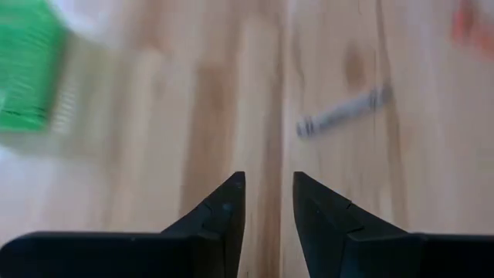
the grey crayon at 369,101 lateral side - right
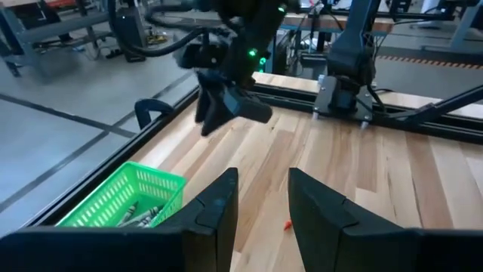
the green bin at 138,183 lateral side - left
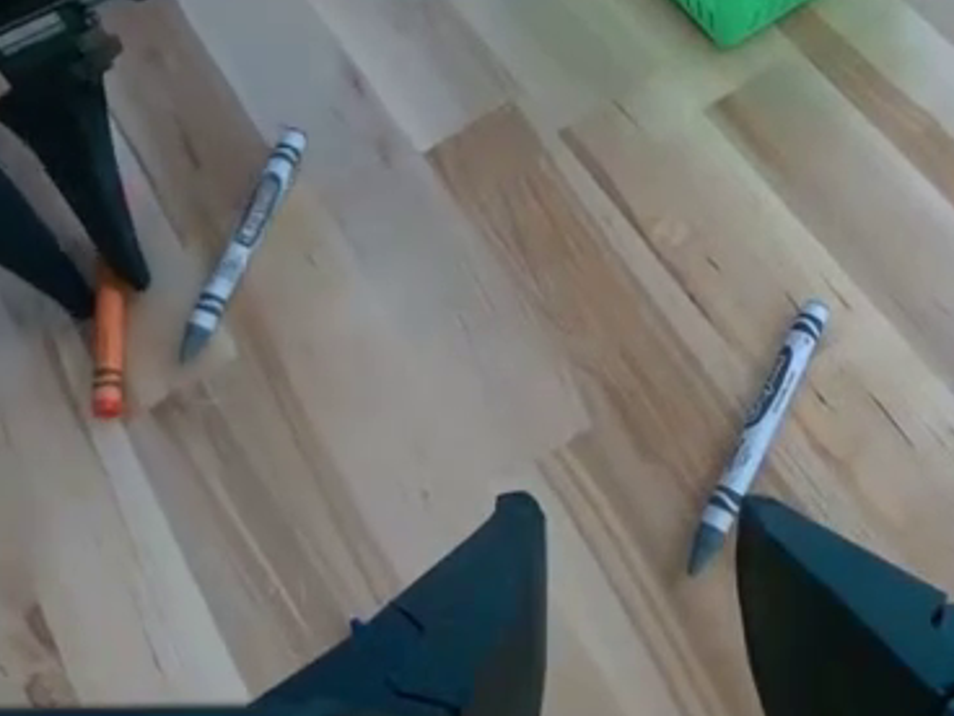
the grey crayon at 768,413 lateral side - right
